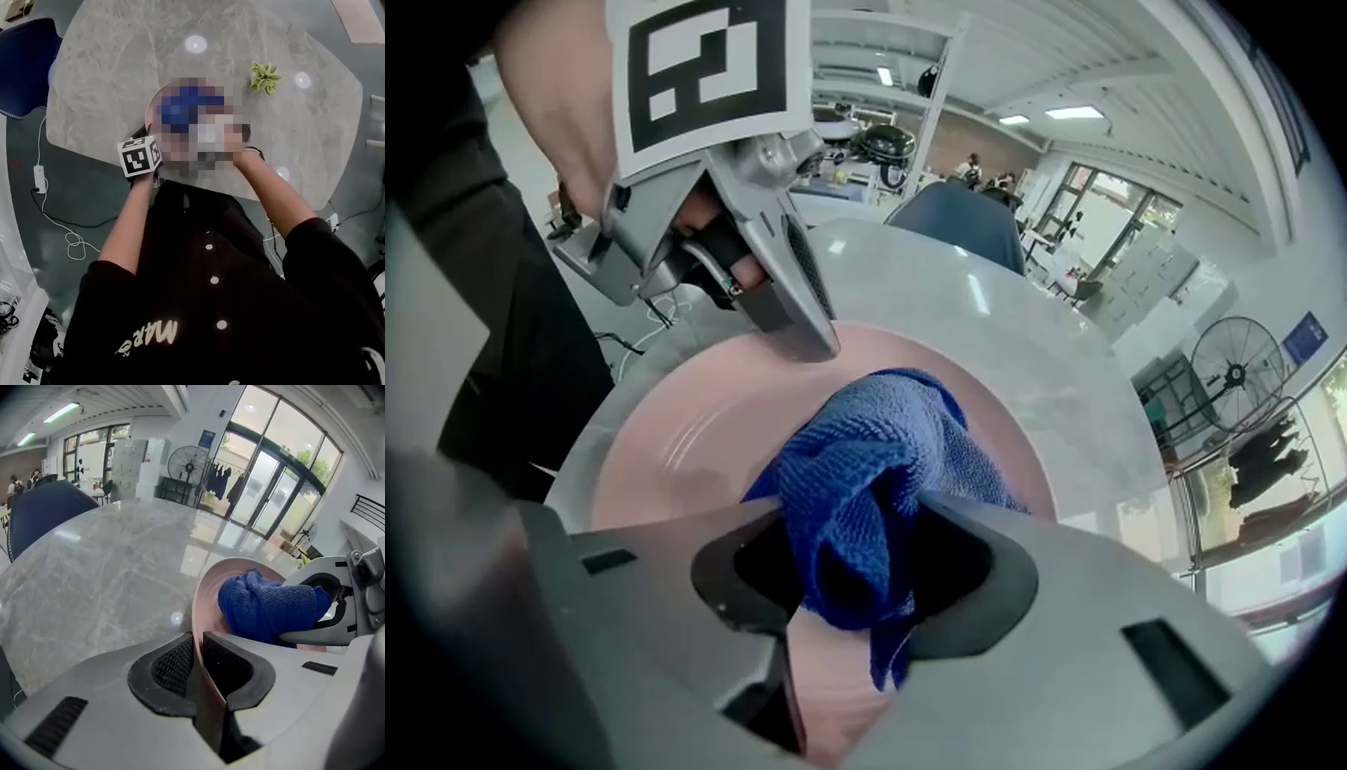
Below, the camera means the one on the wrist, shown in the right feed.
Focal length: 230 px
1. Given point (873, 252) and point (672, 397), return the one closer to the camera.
point (672, 397)
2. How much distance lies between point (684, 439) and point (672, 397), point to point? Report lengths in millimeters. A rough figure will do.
26mm
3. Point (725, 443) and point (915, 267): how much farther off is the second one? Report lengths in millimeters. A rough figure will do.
180mm
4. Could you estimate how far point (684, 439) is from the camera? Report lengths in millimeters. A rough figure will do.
113mm
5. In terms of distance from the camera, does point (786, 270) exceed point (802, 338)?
nope
